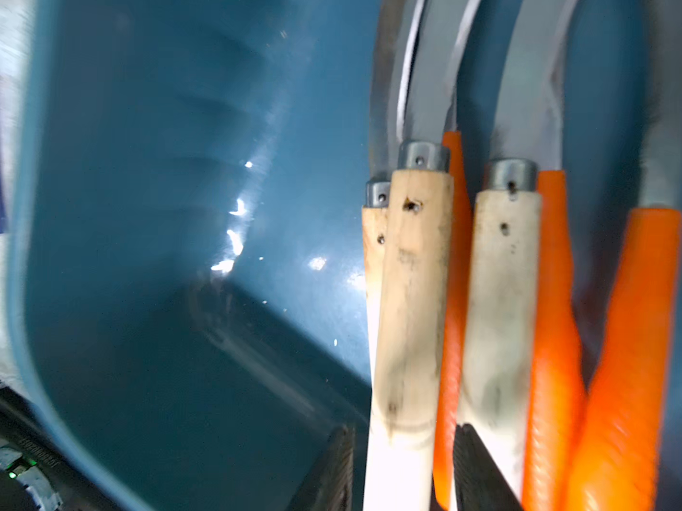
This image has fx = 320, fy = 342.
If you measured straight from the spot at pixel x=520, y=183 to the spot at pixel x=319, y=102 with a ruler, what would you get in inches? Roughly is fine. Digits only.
3
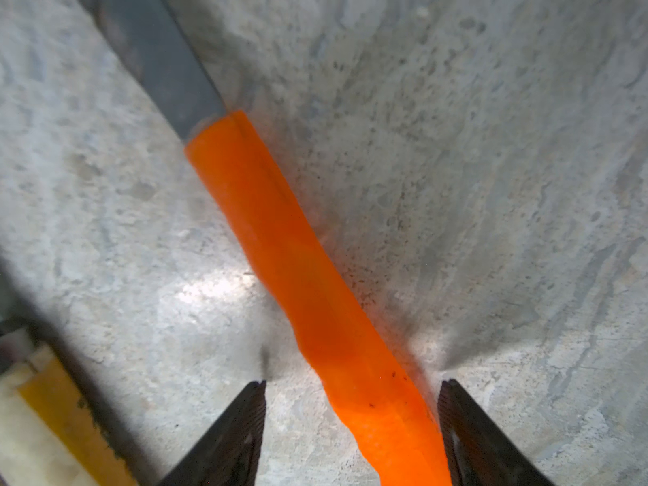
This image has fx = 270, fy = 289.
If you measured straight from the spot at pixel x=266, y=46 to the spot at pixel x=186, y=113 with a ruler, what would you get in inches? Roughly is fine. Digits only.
1
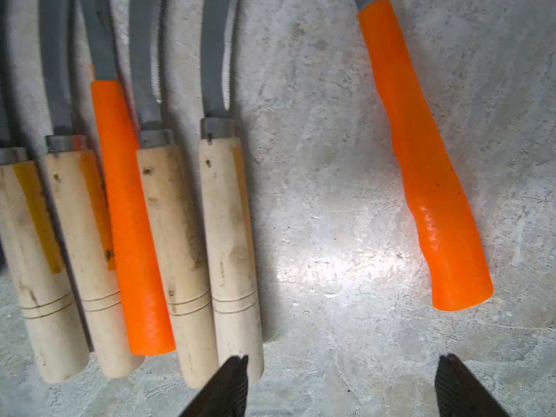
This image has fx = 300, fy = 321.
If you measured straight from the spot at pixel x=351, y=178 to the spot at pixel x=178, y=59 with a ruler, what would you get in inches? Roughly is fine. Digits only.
4
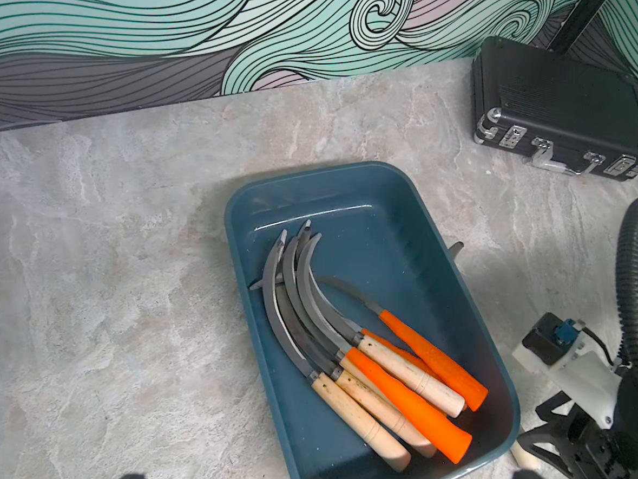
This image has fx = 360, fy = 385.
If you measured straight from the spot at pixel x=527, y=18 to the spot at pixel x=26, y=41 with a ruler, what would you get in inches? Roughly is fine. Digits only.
32
